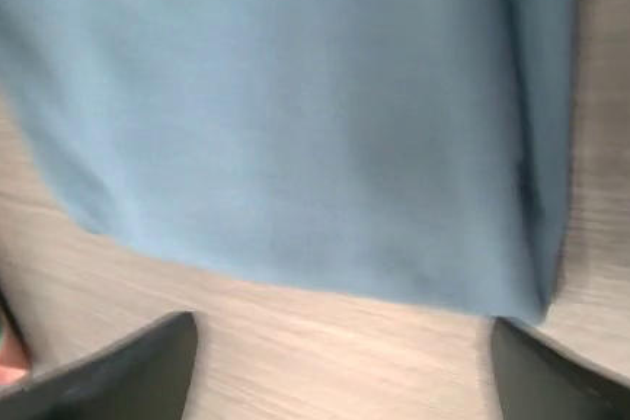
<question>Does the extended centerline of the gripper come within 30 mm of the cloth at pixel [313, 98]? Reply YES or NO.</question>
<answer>YES</answer>
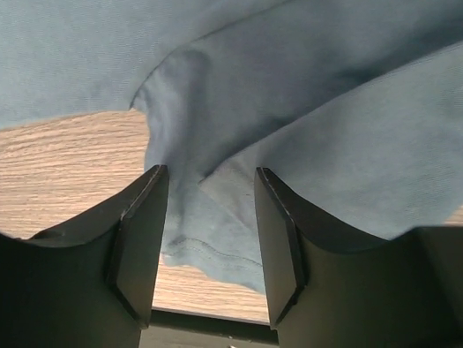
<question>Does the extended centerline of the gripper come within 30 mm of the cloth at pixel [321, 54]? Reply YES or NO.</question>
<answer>NO</answer>
